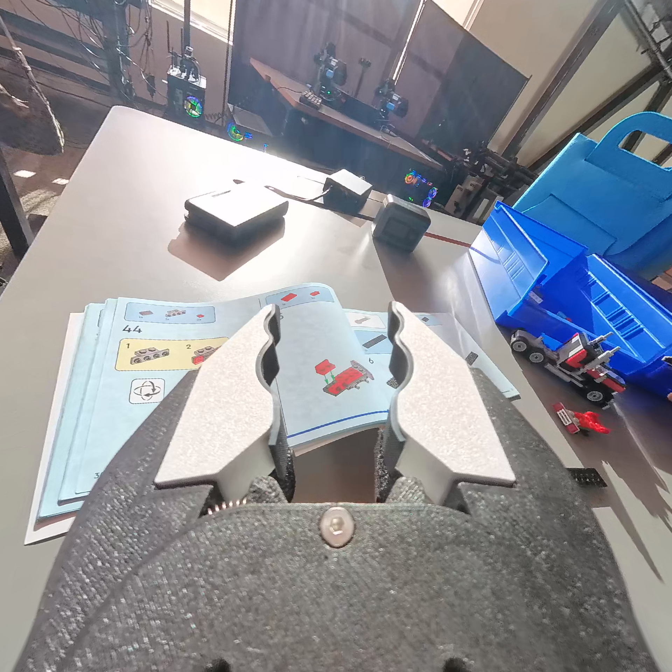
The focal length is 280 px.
If I'm looking through this camera, how far away is the small red sub-assembly seen at 585,421 (metres)? Reply in plain English. It's 0.299 m away.
What's the depth of the grey table seen at 127,218 in this frame (metres)? Reply in plain English. It's 0.257 m away.
Roughly how far is the grey table seen at 127,218 from the black plate seen at 589,478 in the actual scene (metres)? Reply in plain English. About 0.476 m.
Which is closest to the camera between the black box seen at 347,189 and the black plate seen at 589,478? Reply in plain English. The black plate is closest.
How far away does the spot at 306,63 sit from the point where this was shot (metres)? Reply in plain English. Roughly 2.771 m from the viewpoint.
